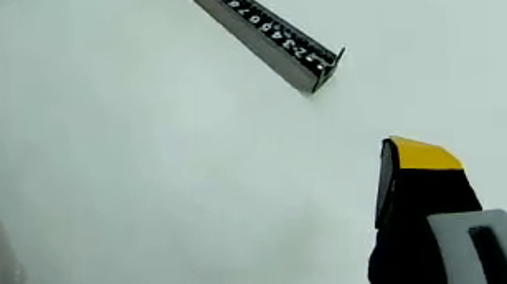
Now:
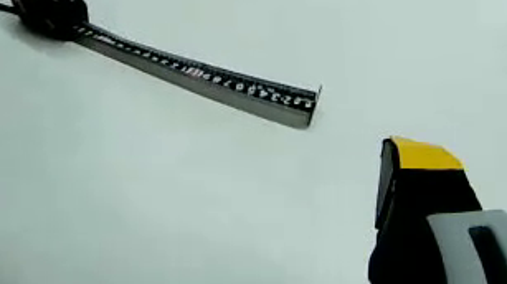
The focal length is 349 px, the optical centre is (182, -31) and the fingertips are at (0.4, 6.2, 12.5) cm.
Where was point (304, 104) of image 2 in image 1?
[317, 64]
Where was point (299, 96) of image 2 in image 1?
[316, 53]
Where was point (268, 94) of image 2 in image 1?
[282, 38]
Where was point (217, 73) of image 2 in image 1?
out of view
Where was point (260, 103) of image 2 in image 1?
[270, 46]
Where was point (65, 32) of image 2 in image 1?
out of view
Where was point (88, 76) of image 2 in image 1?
out of view
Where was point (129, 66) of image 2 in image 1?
out of view
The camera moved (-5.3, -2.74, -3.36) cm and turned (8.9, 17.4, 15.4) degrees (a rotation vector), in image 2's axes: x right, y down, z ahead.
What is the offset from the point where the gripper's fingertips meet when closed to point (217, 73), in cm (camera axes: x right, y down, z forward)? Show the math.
In image 1: out of view, so can't triangulate
Estimated depth ≈ 27.3 cm
Right of the camera ≈ 2.8 cm
Down from the camera ≈ 8.4 cm
Offset = (right, down, depth) − fingertips = (2.8, 8.4, 27.3) − (0.4, 6.2, 12.5) = (2.4, 2.2, 14.8) cm
Would closing now pinch that exact spot? no
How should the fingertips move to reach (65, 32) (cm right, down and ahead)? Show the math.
In image 1: out of view, so can't triangulate
Estimated depth ≈ 33.0 cm
Right of the camera ≈ -11.6 cm
Down from the camera ≈ 6.2 cm
Offset = (right, down, depth) − fingertips = (-11.6, 6.2, 33.0) − (0.4, 6.2, 12.5) = (-12.0, 0.0, 20.5) cm
Would closing now pinch that exact spot? no
